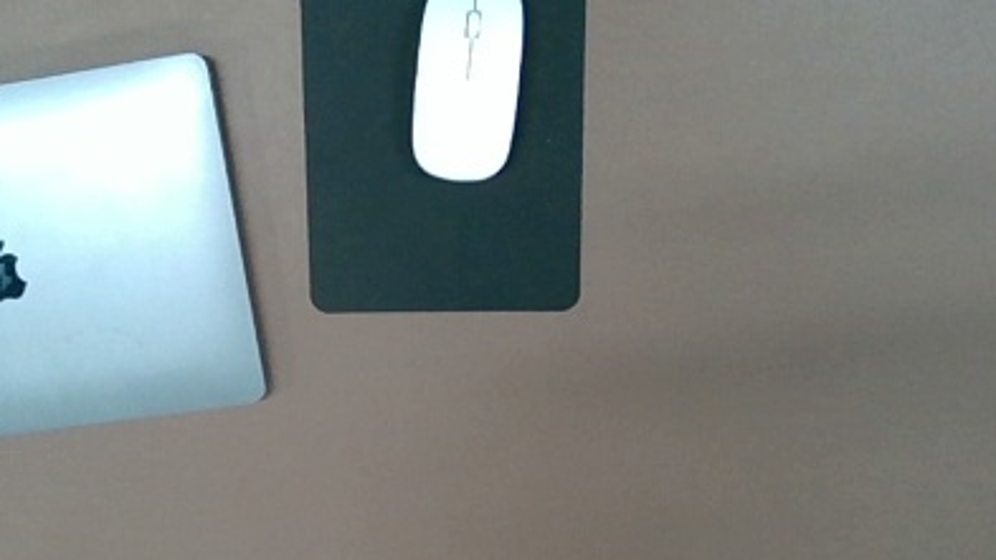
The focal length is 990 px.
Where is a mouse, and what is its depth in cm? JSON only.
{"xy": [470, 54], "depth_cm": 55.1}
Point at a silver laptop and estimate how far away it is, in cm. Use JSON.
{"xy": [8, 257], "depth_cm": 60.0}
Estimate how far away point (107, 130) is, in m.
0.579
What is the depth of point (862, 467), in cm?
61.3
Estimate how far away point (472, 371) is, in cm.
61.0
